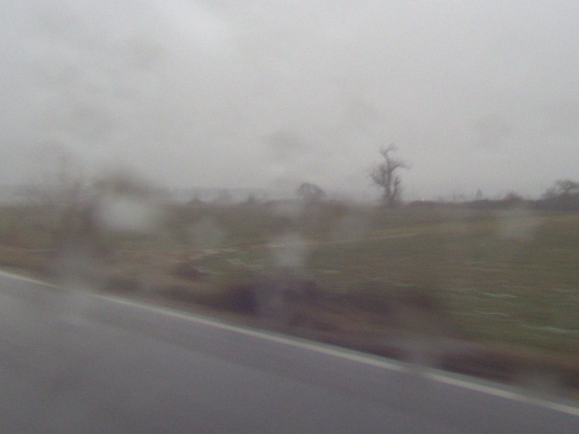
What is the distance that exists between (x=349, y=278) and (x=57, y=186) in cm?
1015

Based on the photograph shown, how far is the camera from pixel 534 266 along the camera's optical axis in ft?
69.1

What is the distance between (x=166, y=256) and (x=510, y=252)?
15702mm

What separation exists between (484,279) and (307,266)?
6.62 meters

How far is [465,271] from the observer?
66.2 ft

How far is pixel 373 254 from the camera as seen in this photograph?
25549 millimetres

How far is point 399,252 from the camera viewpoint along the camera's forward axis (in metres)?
25.7

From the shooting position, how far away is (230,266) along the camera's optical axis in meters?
21.2

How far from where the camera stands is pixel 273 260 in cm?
2281

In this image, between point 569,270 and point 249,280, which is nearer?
point 249,280

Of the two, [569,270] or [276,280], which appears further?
[569,270]

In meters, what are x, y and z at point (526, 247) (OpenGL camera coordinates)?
(12.15, -1.54, -28.61)

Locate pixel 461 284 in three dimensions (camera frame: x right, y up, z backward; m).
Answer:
(5.14, -1.96, -16.83)

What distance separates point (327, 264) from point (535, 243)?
1638 centimetres

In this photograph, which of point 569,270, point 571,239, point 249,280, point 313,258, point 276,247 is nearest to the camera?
point 249,280

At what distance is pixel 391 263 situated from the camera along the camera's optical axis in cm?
2235

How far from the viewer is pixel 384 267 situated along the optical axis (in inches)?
824

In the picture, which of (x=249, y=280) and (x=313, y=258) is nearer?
(x=249, y=280)

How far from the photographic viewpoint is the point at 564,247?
29.2 meters

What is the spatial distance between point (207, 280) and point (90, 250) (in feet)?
19.5

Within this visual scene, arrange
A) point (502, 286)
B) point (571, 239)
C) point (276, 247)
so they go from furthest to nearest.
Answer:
point (571, 239), point (276, 247), point (502, 286)

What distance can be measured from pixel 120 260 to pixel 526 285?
14047 mm

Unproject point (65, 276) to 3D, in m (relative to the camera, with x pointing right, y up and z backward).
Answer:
(-4.61, -1.19, -12.19)
